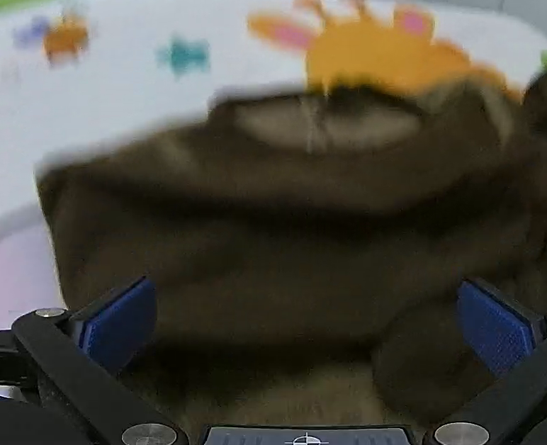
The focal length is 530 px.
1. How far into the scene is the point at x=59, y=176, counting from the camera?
0.20 meters
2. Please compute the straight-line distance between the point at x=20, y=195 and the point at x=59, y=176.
0.08 meters
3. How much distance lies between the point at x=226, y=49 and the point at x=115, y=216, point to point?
0.24 meters
